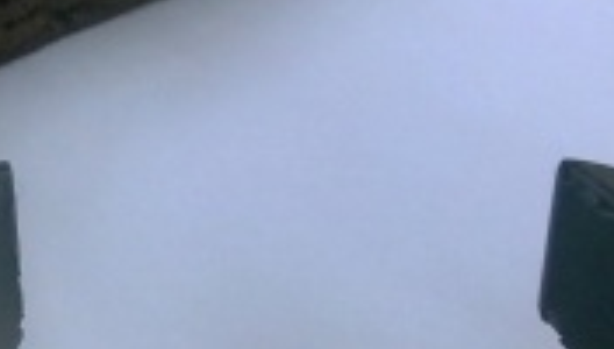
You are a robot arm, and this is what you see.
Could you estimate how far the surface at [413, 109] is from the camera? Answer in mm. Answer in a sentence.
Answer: The surface at [413, 109] sits 300 millimetres from the camera.
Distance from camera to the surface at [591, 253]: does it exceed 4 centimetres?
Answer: Yes.
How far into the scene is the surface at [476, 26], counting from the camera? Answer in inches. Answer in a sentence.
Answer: The surface at [476, 26] is at a depth of 13.6 inches.
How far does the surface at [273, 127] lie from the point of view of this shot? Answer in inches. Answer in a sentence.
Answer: The distance between the lens and the surface at [273, 127] is 11.4 inches.
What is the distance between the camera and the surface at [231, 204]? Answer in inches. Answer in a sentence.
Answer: The depth of the surface at [231, 204] is 10.3 inches.
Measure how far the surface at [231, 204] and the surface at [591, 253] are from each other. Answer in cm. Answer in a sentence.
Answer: As the crow flies, the surface at [231, 204] to the surface at [591, 253] is 17.6 centimetres.
